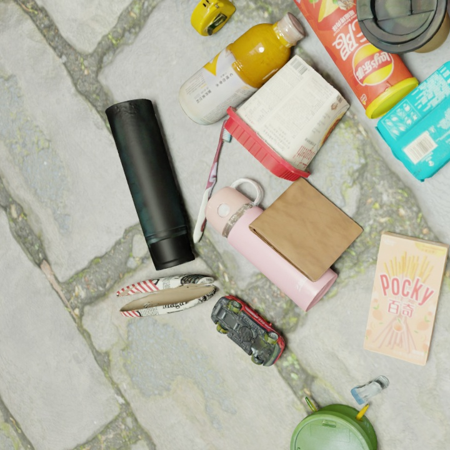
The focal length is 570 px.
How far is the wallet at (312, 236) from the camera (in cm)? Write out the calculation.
Opposite edges: (274, 201), (339, 257)
Physical size across the view ≈ 11.1 cm
Size in the image = √((339 - 274)² + (257 - 201)²) = 86 px
Depth = focal length × physical size / size in the image = 570 × 11.1 / 86 = 73.6 cm
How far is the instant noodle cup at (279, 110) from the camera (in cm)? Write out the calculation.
Opposite edges: (326, 80), (253, 157)
Physical size across the view ≈ 13.2 cm
Size in the image = √((326 - 253)² + (157 - 80)²) = 106 px
Depth = focal length × physical size / size in the image = 570 × 13.2 / 106 = 71.0 cm
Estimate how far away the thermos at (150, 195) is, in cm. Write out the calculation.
Opposite edges: (127, 101), (178, 264)
Physical size across the view ≈ 25.2 cm
Size in the image = √((178 - 127)² + (264 - 101)²) = 171 px
Depth = focal length × physical size / size in the image = 570 × 25.2 / 171 = 84.0 cm
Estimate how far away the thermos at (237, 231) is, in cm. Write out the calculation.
Opposite edges: (218, 190), (327, 291)
Physical size across the view ≈ 20.1 cm
Size in the image = √((327 - 218)² + (291 - 190)²) = 149 px
Depth = focal length × physical size / size in the image = 570 × 20.1 / 149 = 76.9 cm
